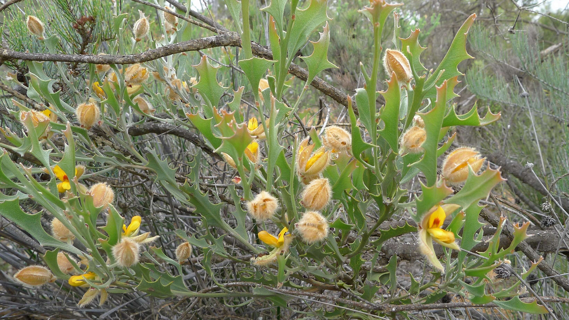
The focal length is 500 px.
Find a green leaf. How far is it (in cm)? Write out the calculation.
Pixel: (451, 57)
Opposite edges: (430, 97), (475, 13)
Apparent span = sqrt((475 - 430)**2 + (97 - 13)**2) = 95 px
Real span ~ 3.5 cm
Distance = focal length * real span / apparent span = 500 * 3.5 / 95 = 18.4 cm
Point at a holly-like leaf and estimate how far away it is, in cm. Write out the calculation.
Pixel: (319, 55)
Opposite edges: (309, 84), (327, 21)
Apparent span = sqrt((327 - 309)**2 + (84 - 21)**2) = 66 px
Real span ~ 2.5 cm
Distance = focal length * real span / apparent span = 500 * 2.5 / 66 = 18.9 cm
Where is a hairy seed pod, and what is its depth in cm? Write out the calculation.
Pixel: (461, 164)
Opposite edges: (442, 176), (479, 153)
Apparent span = sqrt((479 - 442)**2 + (176 - 153)**2) = 44 px
Real span ~ 1.5 cm
Distance = focal length * real span / apparent span = 500 * 1.5 / 44 = 17.0 cm
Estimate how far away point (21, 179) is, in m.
0.185
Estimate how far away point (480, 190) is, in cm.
14.8
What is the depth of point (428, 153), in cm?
15.5
